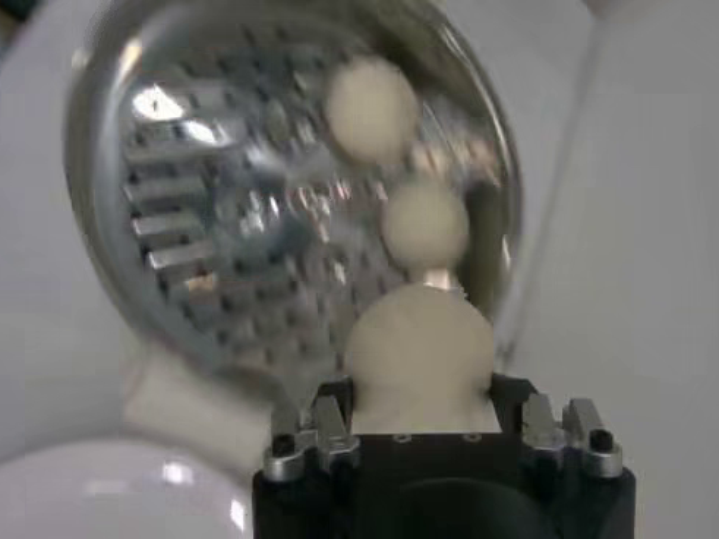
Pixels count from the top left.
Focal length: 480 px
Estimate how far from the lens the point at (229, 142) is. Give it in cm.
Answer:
35.3cm.
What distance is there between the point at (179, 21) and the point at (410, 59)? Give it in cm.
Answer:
16.9cm.
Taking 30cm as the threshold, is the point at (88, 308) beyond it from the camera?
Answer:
Yes.
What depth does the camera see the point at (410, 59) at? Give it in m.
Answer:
0.387m.
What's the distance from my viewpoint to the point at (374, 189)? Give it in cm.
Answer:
39.1cm.
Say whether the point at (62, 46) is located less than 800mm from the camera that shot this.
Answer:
Yes.
